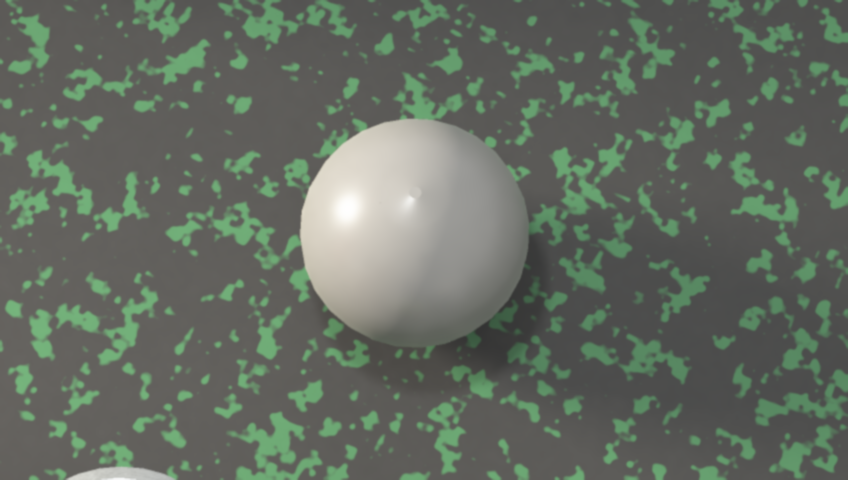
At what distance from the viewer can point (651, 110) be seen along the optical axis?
2.322ft

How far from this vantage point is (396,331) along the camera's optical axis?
0.635 meters

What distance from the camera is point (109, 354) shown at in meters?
0.677

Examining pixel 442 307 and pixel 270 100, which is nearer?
pixel 442 307

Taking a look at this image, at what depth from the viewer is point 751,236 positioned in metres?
0.693

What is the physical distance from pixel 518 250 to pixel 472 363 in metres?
0.055

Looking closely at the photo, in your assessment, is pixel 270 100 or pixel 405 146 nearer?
pixel 405 146

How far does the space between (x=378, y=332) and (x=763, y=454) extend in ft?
0.438

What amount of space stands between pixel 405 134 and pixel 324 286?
2.09 inches

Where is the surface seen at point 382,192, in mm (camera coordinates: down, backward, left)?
(-14, -621, 12)

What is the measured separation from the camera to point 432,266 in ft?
2.033

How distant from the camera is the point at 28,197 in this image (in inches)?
27.37

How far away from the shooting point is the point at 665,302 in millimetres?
685

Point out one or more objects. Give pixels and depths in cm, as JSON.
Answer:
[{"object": "ball", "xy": [414, 233], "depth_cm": 61.8}]

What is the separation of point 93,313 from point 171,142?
65 millimetres

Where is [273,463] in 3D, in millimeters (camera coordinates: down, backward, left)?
(72, -665, 48)

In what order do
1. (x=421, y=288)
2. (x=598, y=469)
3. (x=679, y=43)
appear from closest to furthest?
1. (x=421, y=288)
2. (x=598, y=469)
3. (x=679, y=43)

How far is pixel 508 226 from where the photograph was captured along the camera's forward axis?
63.2cm
